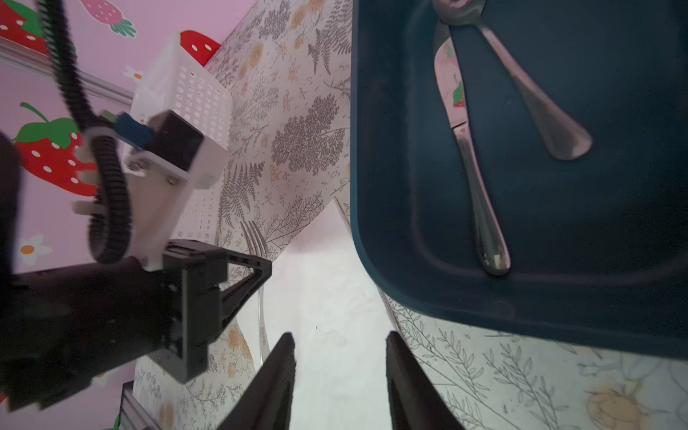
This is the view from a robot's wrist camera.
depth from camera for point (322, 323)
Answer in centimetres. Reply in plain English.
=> The camera is separated from point (322, 323) by 23.3 centimetres.
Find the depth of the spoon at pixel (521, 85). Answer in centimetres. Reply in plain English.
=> The distance from the camera to the spoon at pixel (521, 85) comes out to 15.4 centimetres.
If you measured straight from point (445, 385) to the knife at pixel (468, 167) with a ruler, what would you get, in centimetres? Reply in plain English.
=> The direct distance between point (445, 385) and the knife at pixel (468, 167) works out to 13.9 centimetres.
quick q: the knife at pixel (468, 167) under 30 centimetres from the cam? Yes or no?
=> Yes
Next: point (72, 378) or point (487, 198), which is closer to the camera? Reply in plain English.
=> For point (72, 378) versus point (487, 198), closer to the camera is point (72, 378).
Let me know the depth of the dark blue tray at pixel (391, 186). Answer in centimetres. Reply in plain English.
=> The z-distance from the camera to the dark blue tray at pixel (391, 186) is 17.6 centimetres.
